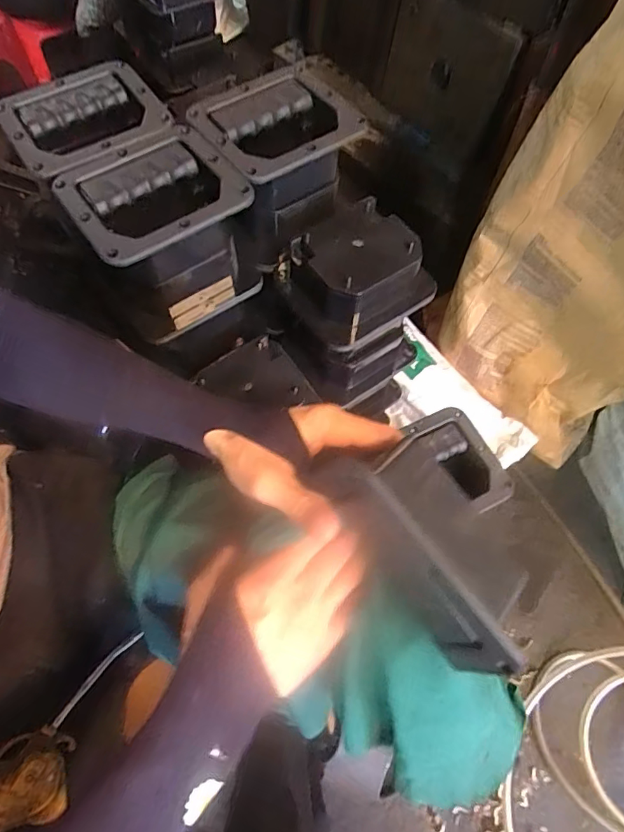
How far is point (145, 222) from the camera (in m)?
0.435
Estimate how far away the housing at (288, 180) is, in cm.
54.2
